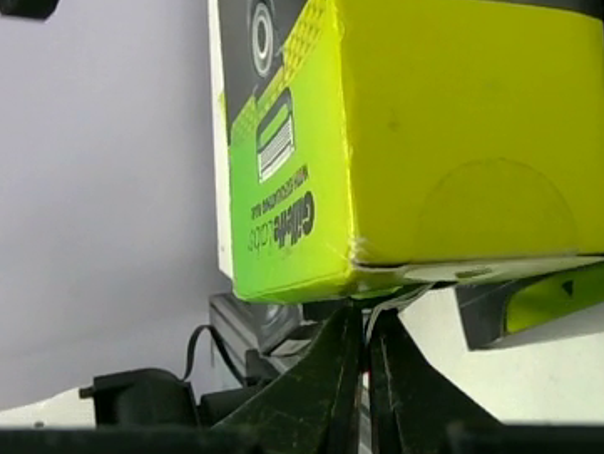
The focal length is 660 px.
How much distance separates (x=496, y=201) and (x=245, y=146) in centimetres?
7.2

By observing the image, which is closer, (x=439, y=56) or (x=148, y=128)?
(x=439, y=56)

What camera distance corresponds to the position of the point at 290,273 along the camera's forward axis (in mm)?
120

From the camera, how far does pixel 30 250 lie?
2.489 ft

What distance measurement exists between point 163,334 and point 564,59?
2.498 feet

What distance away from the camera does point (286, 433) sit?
7.8 cm

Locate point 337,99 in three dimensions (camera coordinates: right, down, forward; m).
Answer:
(0.005, -0.018, 0.095)

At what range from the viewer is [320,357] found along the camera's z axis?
4.28 inches

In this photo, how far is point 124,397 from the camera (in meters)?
0.501

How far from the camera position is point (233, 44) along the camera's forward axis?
0.534 ft

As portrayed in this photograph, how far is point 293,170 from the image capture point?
117 mm

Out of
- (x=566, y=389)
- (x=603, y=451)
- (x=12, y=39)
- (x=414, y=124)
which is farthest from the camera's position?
(x=12, y=39)

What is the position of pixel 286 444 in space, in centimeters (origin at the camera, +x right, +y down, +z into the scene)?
(-0.2, 2.4, 7.3)

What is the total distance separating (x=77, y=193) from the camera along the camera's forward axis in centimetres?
76.7

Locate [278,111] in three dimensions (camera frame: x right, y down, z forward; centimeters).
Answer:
(-0.4, -2.2, 12.5)

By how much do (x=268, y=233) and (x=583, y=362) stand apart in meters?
0.130

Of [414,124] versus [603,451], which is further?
[414,124]

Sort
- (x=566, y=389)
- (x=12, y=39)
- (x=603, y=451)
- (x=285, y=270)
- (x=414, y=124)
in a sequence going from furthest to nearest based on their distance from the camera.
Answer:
1. (x=12, y=39)
2. (x=566, y=389)
3. (x=285, y=270)
4. (x=414, y=124)
5. (x=603, y=451)

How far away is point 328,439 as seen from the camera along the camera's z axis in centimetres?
7.9

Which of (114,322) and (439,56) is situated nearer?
(439,56)

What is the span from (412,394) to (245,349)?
0.602 metres

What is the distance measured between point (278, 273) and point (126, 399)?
411 millimetres

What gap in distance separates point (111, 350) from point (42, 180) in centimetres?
21.2
